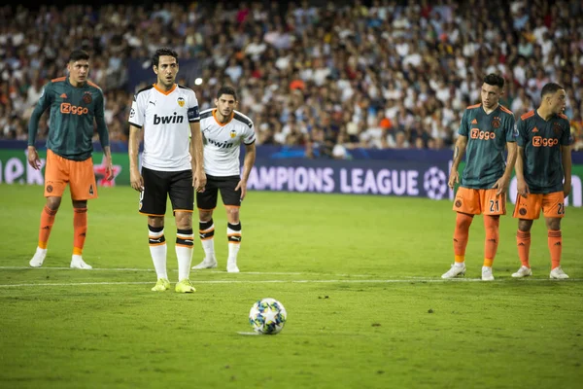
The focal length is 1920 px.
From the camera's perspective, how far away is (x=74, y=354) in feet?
44.1

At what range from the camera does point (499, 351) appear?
45.3 ft

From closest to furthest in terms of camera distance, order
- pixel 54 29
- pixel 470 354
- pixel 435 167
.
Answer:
pixel 470 354 < pixel 435 167 < pixel 54 29

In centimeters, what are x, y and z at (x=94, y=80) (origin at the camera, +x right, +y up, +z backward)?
(-666, 386, -6481)

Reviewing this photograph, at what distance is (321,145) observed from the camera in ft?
167

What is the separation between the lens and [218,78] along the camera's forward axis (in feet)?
198

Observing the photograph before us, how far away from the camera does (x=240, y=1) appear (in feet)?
218

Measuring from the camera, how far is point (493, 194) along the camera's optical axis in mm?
21687

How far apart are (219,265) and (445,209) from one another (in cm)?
1720

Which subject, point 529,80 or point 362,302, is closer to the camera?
point 362,302

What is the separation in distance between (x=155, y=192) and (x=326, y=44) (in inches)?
1546

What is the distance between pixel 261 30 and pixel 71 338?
47.9 metres

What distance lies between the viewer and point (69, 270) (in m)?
22.8

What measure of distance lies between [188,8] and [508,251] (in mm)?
40418

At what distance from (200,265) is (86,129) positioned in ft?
7.46

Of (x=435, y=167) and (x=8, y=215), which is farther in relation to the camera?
(x=435, y=167)

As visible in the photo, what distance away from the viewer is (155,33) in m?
65.2

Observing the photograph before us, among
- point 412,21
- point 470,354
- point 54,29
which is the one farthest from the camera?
point 54,29

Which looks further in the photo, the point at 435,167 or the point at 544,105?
the point at 435,167

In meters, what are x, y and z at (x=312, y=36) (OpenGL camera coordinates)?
(0.65, 4.91, -59.56)

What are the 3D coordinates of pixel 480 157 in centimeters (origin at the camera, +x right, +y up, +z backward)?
(216, 43, -2191)

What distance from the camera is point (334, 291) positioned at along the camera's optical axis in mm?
19844

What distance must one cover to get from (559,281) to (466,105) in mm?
29501
